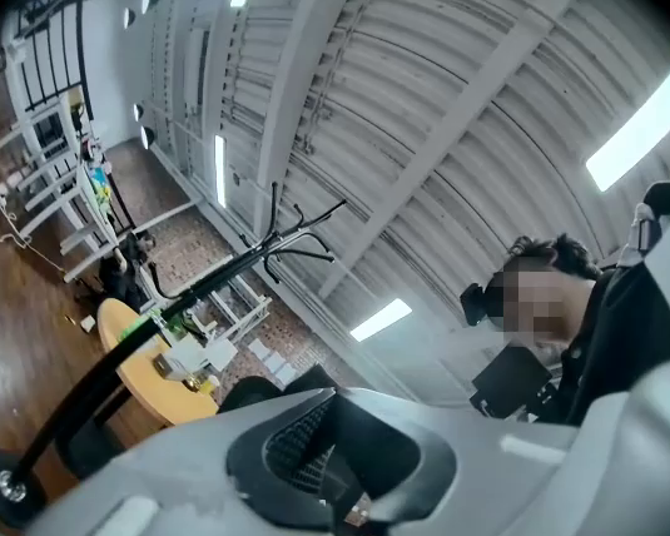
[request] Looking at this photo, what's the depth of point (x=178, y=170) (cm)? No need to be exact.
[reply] about 344 cm
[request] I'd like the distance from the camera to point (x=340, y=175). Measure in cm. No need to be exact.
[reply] about 209 cm
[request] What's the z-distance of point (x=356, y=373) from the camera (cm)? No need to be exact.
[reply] about 302 cm
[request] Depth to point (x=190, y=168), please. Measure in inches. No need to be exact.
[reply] about 143 in
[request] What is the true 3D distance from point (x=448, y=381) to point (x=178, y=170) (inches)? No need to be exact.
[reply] about 269 in
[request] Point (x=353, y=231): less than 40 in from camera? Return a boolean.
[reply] false
